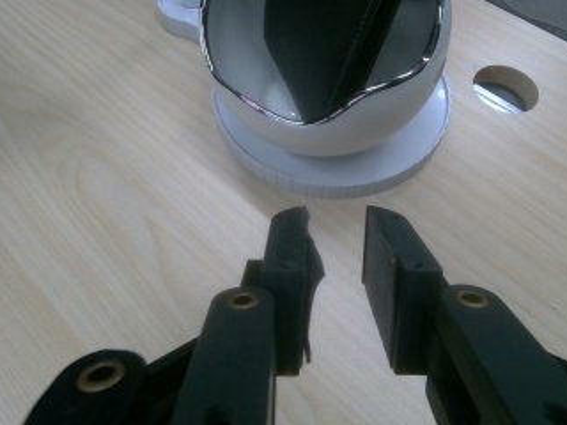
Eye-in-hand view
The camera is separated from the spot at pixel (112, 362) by 6.2 cm.
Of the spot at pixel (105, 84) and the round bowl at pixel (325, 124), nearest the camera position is the round bowl at pixel (325, 124).
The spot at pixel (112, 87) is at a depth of 29.3 cm.
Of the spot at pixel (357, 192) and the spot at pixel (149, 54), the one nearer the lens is the spot at pixel (357, 192).
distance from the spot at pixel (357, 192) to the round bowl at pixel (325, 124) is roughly 7.0 cm
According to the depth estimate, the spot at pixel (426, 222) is 24.0 cm from the camera.
